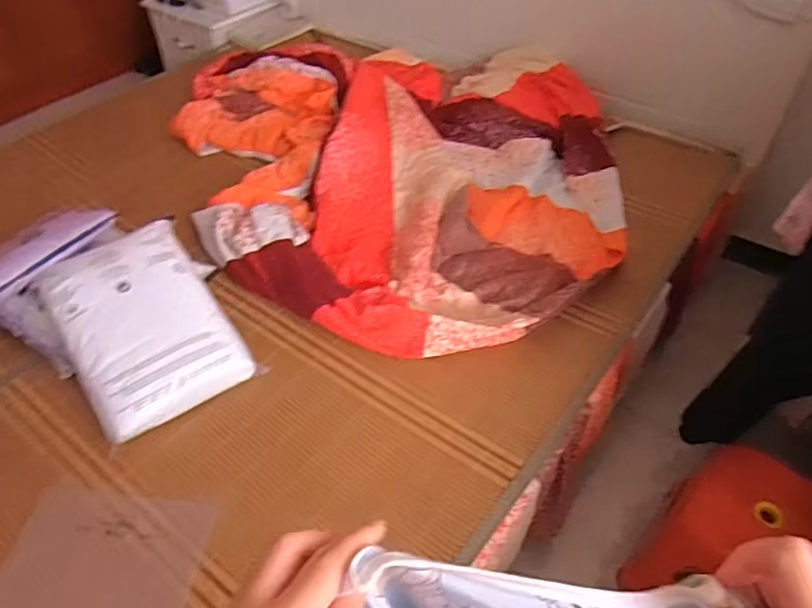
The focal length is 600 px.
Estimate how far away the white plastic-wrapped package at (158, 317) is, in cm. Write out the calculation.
Edges: (101, 245), (185, 412)
True size ~ 34.0 cm
Size in pixels = sqrt((185 - 101)**2 + (412 - 245)**2) = 187 px
Distance = focal length * true size / size in pixels = 600 * 34.0 / 187 = 109.1 cm
